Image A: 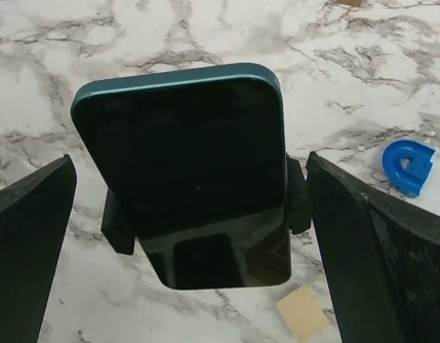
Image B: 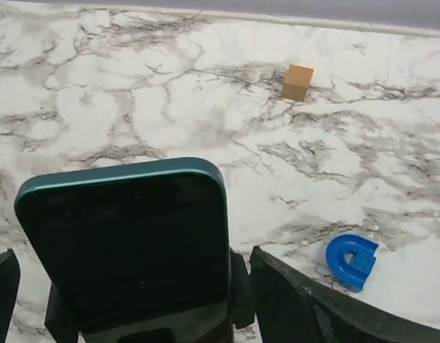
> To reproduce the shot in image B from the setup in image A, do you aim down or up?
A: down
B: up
B
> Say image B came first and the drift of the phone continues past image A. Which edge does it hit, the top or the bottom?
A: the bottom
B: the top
B
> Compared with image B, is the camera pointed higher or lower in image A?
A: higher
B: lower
B
